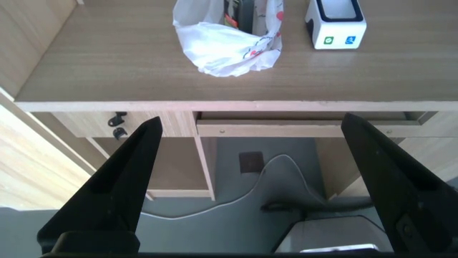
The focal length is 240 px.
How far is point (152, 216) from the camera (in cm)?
99.4
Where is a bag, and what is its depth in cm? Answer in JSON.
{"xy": [227, 52], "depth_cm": 41.4}
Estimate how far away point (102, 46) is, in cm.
50.5
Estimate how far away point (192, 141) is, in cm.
106.8
